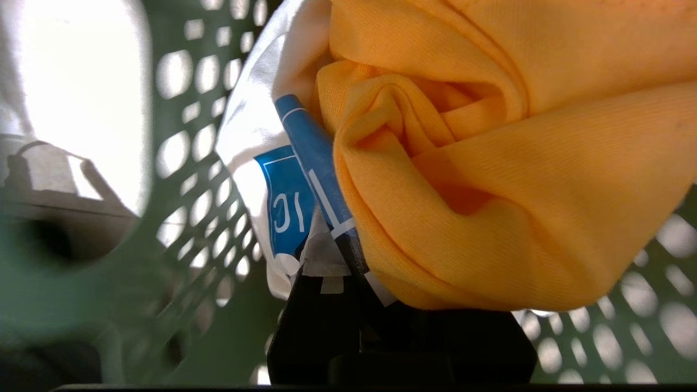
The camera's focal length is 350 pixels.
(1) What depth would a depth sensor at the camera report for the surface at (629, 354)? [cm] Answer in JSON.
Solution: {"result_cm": 18.9}
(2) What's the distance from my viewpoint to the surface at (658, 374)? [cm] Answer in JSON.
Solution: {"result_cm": 17.4}
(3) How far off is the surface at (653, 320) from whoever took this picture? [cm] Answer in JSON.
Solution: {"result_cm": 18.0}
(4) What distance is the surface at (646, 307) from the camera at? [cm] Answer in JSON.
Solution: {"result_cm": 18.5}
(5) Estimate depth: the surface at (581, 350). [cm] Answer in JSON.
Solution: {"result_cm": 22.0}
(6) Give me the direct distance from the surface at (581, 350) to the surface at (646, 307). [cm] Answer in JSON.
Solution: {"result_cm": 5.3}
